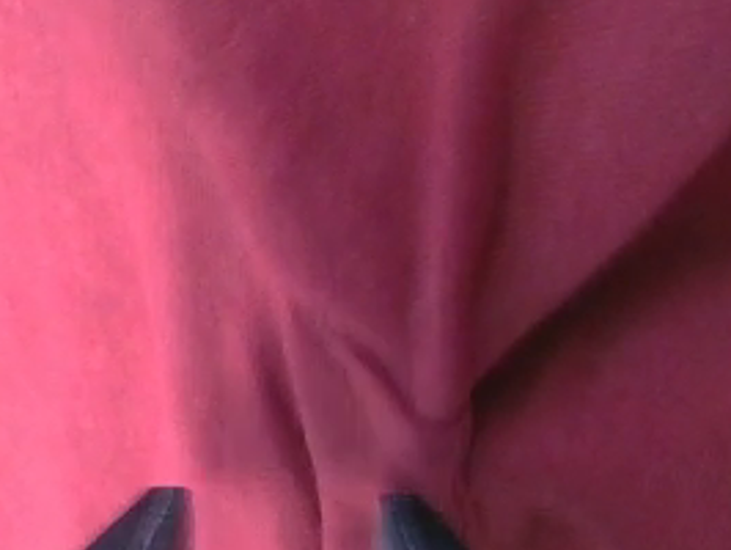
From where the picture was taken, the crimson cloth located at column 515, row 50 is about 113 mm away.
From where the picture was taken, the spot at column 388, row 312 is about 129 mm away.
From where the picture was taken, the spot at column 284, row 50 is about 125 mm away.
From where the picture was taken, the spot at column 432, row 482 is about 135 mm away.
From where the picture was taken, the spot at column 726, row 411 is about 118 mm away.
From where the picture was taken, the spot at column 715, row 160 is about 110 mm away.
